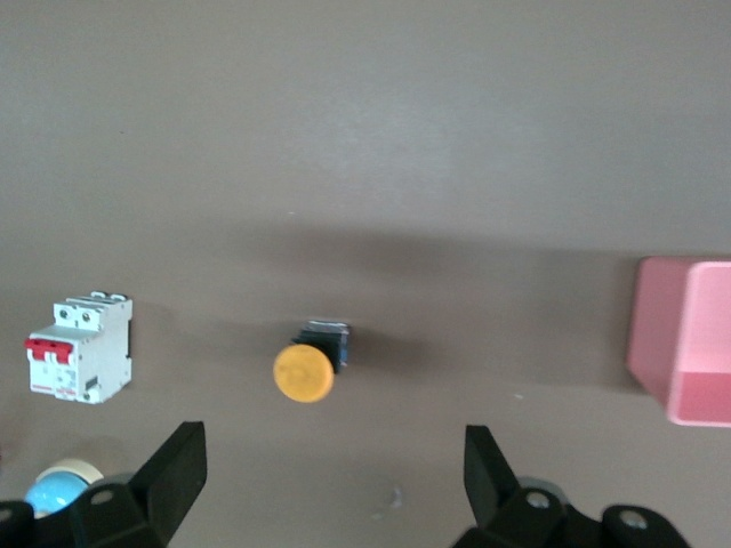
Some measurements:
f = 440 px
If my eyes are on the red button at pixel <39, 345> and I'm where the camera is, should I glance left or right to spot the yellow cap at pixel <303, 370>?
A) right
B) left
A
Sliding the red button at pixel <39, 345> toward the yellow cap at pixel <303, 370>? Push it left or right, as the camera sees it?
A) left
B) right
B
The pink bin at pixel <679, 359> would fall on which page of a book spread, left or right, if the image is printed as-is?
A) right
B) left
A
